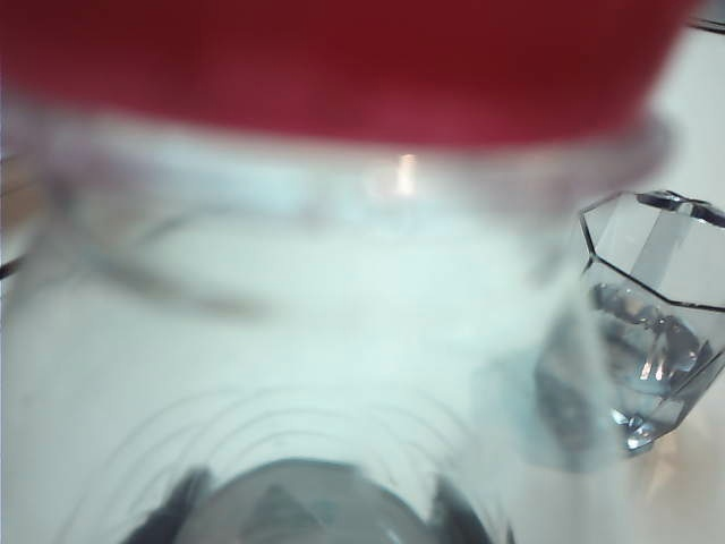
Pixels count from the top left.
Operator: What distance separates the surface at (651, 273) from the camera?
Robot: Around 25.4 cm.
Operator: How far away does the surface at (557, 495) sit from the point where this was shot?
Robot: Around 22.9 cm.
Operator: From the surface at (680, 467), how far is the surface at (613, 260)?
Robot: Around 10.3 cm.
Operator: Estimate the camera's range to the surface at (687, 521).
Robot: Around 22.4 cm.
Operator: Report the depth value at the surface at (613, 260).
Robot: Around 25.6 cm.
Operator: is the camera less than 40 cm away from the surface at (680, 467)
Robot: Yes.
